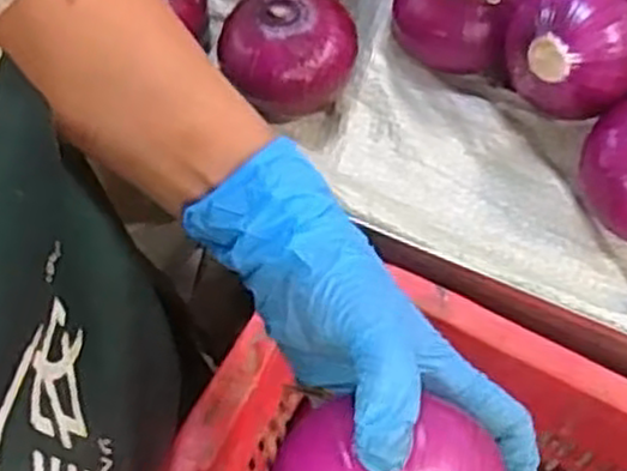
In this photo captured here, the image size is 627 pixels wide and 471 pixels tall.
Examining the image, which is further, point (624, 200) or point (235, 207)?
point (624, 200)

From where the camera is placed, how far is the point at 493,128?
22.17 inches

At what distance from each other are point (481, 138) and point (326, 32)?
0.120m

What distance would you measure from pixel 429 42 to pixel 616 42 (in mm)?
121

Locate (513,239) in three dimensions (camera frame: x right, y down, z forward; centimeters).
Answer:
(12.5, 0.2, 54.2)

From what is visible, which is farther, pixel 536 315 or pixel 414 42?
pixel 414 42

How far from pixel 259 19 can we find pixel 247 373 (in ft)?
0.708

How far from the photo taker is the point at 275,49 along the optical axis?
53.9cm

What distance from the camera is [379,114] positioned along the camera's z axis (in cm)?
57.7

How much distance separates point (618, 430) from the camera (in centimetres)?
49.3

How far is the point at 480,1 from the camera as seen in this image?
543 mm

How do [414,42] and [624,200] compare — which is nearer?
[624,200]

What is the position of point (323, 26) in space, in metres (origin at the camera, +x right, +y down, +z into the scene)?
(0.006, -0.128, 0.542)

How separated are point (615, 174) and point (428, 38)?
0.151 m

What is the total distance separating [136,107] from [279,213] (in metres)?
0.079

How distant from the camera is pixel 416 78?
0.591 m

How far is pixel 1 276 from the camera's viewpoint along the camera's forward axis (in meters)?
0.265

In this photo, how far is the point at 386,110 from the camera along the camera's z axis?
1.888 feet

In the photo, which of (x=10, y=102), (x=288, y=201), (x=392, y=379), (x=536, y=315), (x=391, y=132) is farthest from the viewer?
(x=391, y=132)

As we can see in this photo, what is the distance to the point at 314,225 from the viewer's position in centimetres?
34.9

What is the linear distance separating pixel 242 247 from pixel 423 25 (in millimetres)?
268

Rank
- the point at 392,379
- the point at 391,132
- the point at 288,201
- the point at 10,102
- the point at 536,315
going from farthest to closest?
the point at 391,132
the point at 536,315
the point at 288,201
the point at 392,379
the point at 10,102

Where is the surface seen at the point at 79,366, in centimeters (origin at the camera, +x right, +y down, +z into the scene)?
(-9.3, 5.2, 35.0)
